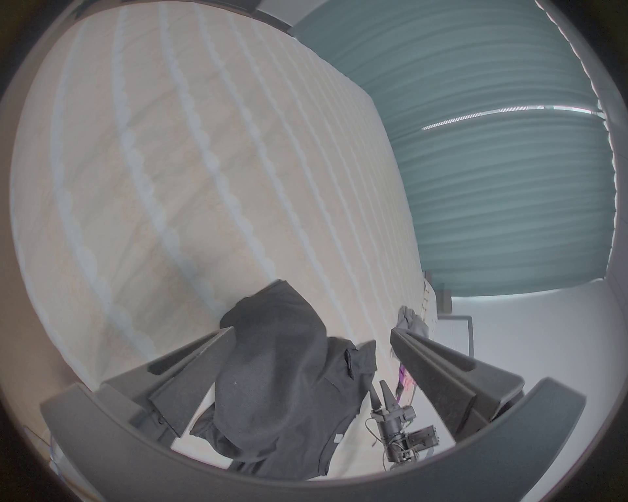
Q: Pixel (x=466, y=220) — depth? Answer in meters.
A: 1.151 m
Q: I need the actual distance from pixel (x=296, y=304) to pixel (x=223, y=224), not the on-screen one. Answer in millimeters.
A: 126 mm
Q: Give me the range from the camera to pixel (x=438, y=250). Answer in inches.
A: 56.4 in
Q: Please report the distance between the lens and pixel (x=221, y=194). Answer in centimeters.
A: 16.5 cm
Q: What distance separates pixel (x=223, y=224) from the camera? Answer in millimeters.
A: 166 mm
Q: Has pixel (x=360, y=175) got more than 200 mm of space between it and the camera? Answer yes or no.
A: Yes
